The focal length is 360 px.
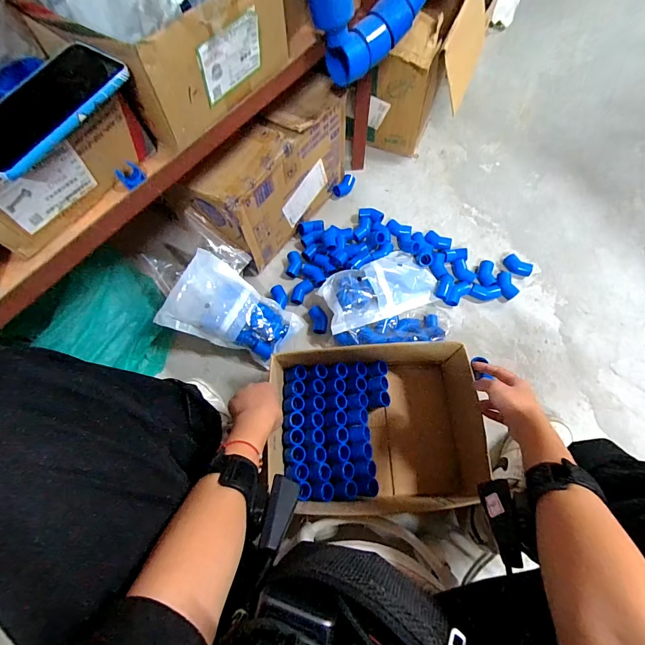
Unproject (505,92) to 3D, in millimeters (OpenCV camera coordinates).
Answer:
(457, -572, 885)

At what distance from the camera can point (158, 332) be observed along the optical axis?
68.7 cm

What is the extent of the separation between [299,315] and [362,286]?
14.1 cm

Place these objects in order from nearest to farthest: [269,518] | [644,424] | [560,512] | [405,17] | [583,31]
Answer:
[560,512], [269,518], [405,17], [644,424], [583,31]

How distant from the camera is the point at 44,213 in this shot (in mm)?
384

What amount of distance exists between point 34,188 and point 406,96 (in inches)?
25.18

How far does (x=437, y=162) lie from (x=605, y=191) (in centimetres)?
36.4

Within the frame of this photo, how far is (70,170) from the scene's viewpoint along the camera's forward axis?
37.6 cm

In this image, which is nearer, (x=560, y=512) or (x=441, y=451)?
(x=560, y=512)

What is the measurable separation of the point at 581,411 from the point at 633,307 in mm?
245

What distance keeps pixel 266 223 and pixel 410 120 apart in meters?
0.383

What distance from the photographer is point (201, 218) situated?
631 mm

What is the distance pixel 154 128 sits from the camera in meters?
0.430

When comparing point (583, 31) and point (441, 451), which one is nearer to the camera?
point (441, 451)

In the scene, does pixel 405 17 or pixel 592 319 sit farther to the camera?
pixel 592 319

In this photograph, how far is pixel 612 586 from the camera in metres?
0.226

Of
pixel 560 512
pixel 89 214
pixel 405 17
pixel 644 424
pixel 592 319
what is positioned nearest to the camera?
pixel 560 512

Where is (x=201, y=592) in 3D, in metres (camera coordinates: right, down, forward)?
(-0.082, 0.183, 0.242)

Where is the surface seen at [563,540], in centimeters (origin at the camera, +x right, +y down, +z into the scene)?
(17.9, 16.2, 26.5)

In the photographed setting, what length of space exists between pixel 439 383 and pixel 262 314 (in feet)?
1.120

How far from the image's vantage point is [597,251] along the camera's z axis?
732mm

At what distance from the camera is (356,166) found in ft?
2.724

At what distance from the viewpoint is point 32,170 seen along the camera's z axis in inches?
13.41
